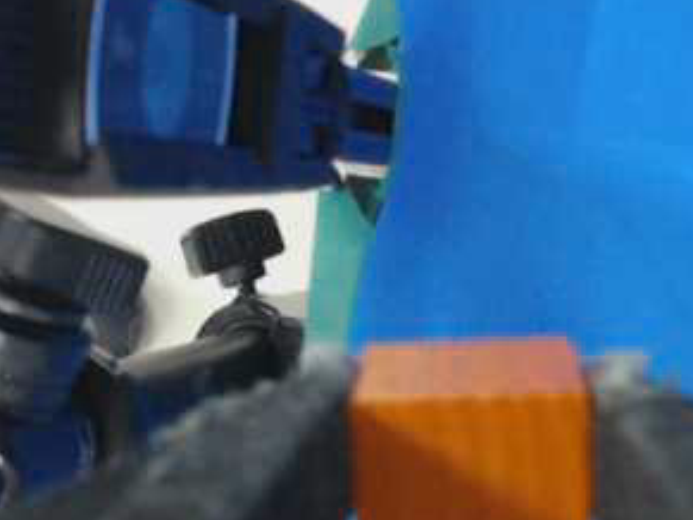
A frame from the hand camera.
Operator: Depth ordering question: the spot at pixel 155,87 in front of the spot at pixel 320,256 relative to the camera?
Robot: yes
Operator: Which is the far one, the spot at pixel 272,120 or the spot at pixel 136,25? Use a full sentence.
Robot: Of the spot at pixel 272,120 and the spot at pixel 136,25, the camera is farther from the spot at pixel 272,120.
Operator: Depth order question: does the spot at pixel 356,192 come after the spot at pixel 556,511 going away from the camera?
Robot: yes
